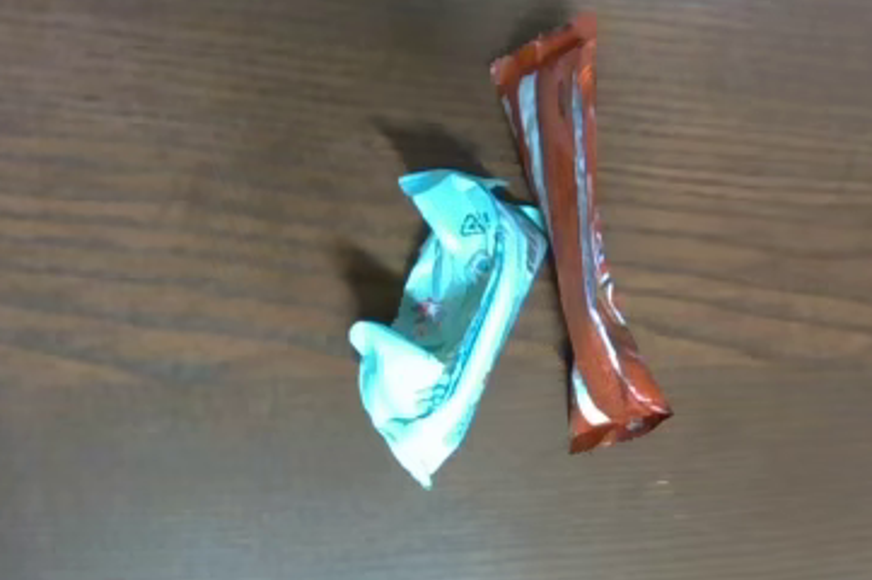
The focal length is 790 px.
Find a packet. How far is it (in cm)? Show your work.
Position in the image: (544, 76)
Opposite edges: (541, 38), (619, 441)
Size in pixels = sqrt((619 - 541)^2 + (441 - 38)^2) = 410 px
Real size ≈ 17.2 cm
Distance from the camera = focal length * real size / size in pixels = 790 * 17.2 / 410 = 33.1 cm
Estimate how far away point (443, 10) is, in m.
0.335
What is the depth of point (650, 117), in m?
0.361
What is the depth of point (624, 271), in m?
0.357
